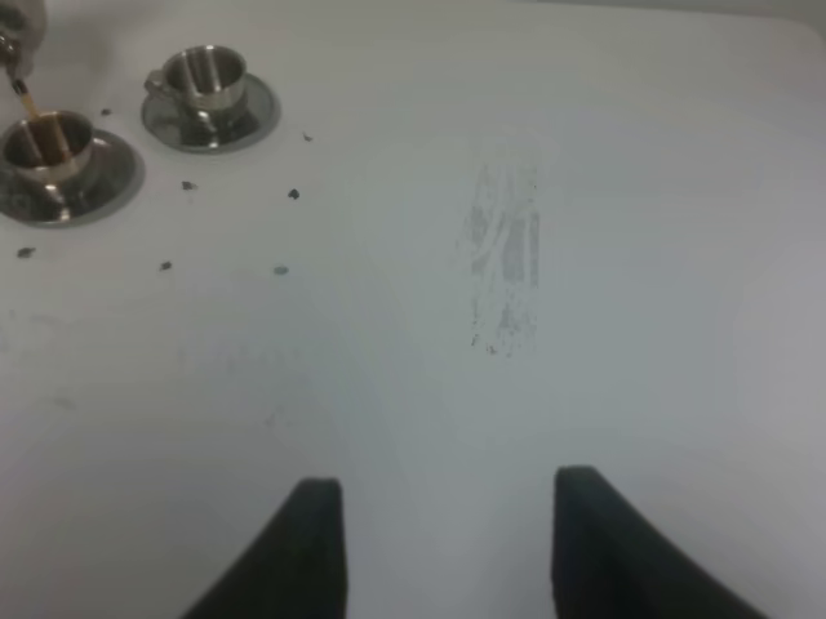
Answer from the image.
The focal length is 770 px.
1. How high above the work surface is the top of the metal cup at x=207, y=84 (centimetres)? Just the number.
4.1
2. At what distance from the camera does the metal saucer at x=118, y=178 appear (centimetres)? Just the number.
52.2
